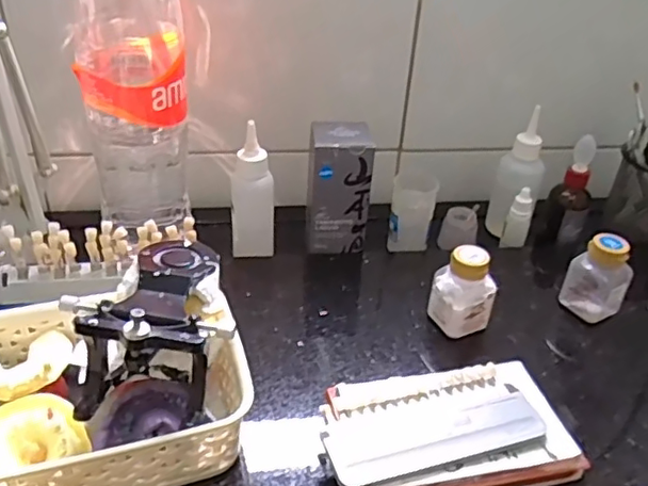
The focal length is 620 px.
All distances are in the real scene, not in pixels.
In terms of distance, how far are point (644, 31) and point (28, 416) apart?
28.30 inches

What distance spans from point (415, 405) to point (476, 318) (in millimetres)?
119

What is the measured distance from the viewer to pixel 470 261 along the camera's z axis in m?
0.494

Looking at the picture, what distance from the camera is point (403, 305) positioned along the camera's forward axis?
1.825 feet

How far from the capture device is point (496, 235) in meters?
0.685

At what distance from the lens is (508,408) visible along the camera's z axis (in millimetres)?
434

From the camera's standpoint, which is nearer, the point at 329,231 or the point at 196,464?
the point at 196,464

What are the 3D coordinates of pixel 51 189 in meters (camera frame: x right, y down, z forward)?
(-0.303, -0.060, 0.690)

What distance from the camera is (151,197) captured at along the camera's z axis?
1.863 feet

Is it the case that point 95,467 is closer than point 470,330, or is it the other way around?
point 95,467

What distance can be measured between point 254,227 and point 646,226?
1.403 feet

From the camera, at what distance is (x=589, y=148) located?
2.000ft

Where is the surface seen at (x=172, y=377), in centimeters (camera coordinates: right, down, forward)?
(-10.4, 9.2, 42.5)

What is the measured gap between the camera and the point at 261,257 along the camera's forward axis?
62.7 cm

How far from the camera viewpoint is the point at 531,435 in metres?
0.414

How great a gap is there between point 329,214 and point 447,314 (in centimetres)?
14.9

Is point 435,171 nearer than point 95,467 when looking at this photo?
No

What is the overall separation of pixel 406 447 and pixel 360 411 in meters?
0.038

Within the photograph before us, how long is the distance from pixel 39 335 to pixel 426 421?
28.1 centimetres

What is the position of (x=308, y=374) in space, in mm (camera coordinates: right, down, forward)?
(-12, 102, 482)

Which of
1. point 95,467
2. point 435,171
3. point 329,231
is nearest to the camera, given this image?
point 95,467

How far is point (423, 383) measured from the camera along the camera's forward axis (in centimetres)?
44.5

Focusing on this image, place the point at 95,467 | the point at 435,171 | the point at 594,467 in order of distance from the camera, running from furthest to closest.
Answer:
the point at 435,171, the point at 594,467, the point at 95,467
